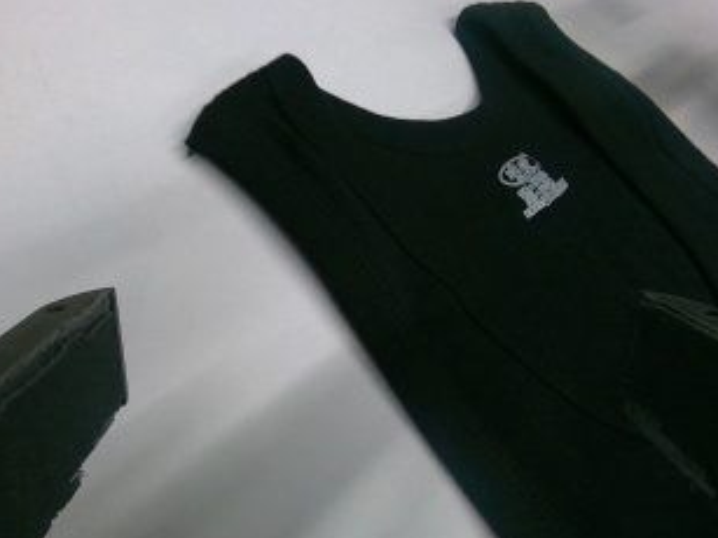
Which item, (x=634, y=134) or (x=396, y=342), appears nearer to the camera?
(x=396, y=342)

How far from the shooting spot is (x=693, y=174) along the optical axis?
245 mm

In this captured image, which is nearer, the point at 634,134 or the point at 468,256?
the point at 468,256

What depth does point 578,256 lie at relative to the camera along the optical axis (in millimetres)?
191

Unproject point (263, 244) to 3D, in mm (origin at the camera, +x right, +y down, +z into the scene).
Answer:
(-29, -7, 149)

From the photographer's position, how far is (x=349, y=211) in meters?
0.163

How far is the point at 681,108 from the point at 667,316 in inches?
10.08

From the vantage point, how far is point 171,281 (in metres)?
0.133

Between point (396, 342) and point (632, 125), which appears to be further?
point (632, 125)

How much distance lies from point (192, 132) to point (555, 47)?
0.190m

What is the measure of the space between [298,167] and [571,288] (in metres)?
0.103

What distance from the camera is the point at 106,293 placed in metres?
0.083

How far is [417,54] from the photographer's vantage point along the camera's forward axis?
0.225m

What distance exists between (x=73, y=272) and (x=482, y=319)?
118 mm

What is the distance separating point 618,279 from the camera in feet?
0.629

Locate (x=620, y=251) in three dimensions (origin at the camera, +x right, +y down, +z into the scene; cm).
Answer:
(10.0, -0.7, 20.0)

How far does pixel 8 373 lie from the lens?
0.190 ft

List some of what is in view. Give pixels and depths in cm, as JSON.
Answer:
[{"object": "small white printed label", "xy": [532, 188], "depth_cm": 20.0}]
